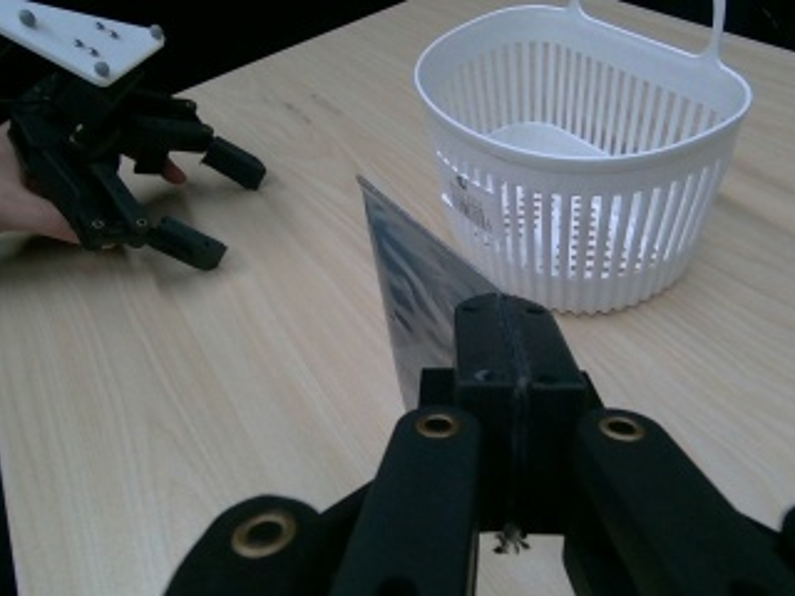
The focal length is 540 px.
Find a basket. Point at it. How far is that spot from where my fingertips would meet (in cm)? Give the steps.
Where the fingertips would meet: at (486, 329), depth ≈ 11.2 cm
Basket: at (585, 117), depth ≈ 32.1 cm
Ahead = object depth − fingertip depth = 32.1 − 11.2 = 20.9 cm
Right of the fingertips ≈ 7.5 cm
Down from the fingertips ≈ -11.4 cm
Straight-line distance = √(ahead² + right² + down²) = √(20.9² + 7.5² + (-11.4)²) = 25.0 cm
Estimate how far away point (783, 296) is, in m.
0.28
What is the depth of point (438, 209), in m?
0.35
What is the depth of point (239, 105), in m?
0.49
